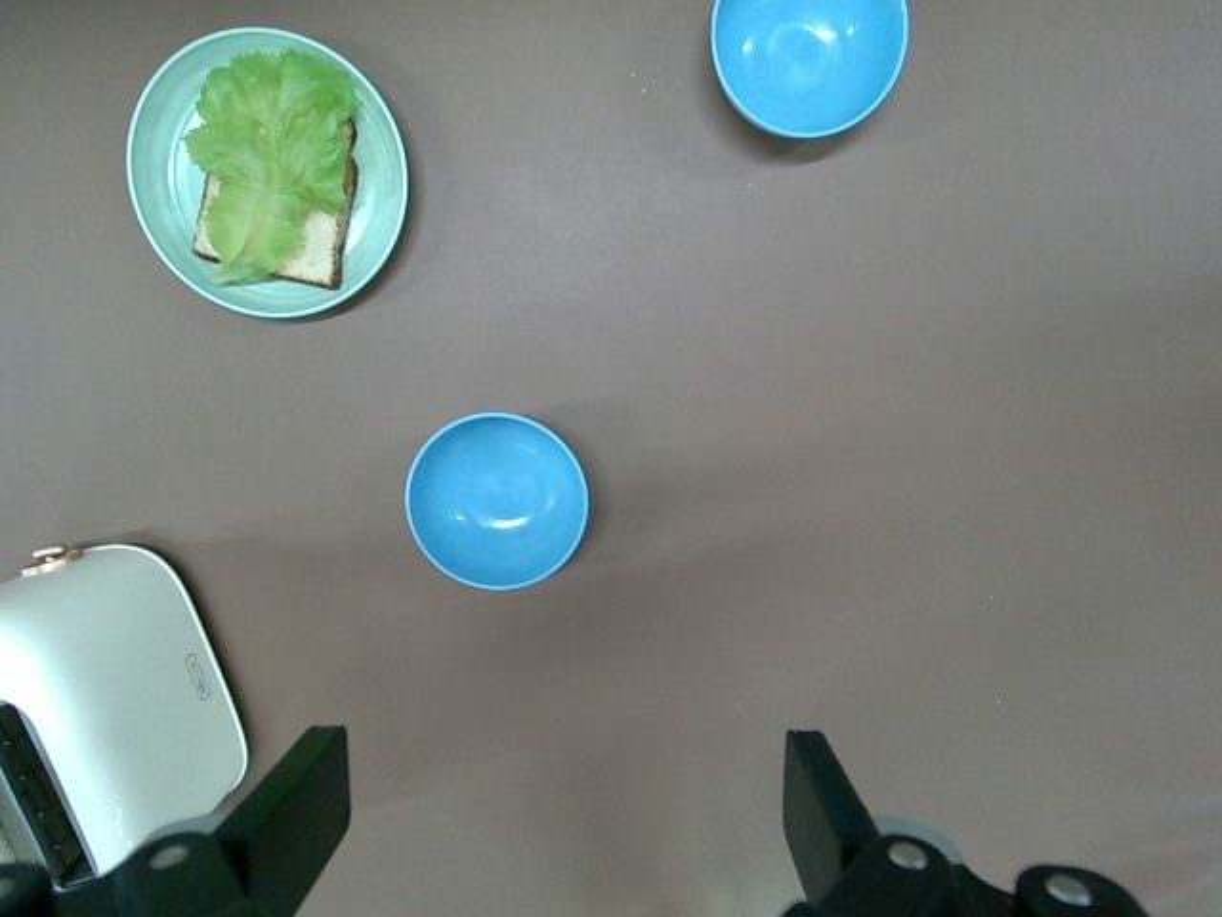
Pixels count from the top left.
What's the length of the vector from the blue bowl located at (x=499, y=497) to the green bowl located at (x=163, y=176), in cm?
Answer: Straight line: 34.3 centimeters.
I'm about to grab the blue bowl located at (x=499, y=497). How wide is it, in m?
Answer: Approximately 0.136 meters.
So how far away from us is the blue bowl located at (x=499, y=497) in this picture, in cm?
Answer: The camera is 59.4 centimeters from the blue bowl located at (x=499, y=497).
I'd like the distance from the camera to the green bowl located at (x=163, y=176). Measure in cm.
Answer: About 54.1 centimeters.
